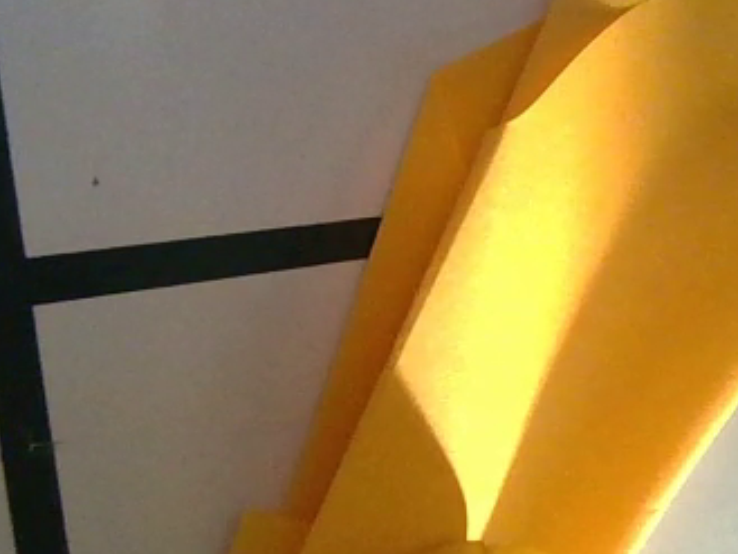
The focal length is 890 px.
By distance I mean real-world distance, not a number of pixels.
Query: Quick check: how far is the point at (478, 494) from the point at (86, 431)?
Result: 4 cm
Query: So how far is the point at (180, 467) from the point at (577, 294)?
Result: 4 cm
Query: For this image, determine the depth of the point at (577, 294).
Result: 10 cm
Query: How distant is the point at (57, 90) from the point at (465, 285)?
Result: 4 cm
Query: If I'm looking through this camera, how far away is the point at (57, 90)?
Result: 8 cm
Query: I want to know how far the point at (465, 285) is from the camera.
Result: 9 cm
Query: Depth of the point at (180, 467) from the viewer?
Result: 8 cm
